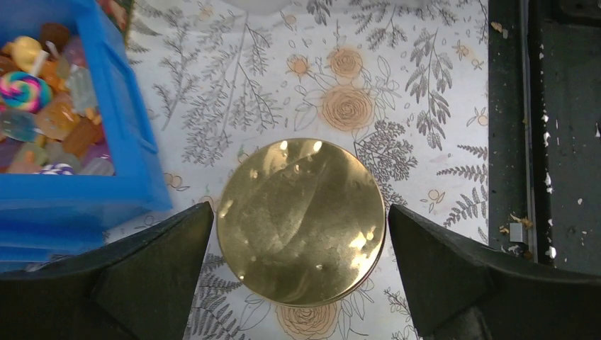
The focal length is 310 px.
(1) how far is the blue bin near (86, 202) away from the gripper tips
(in centimeters) Round it.
Solution: Around 10 centimetres to the blue bin near (86, 202).
(2) For this image, determine the depth of the round gold lid near (301, 215). (in centimeters) Round it.
Solution: Somewhere near 15 centimetres.
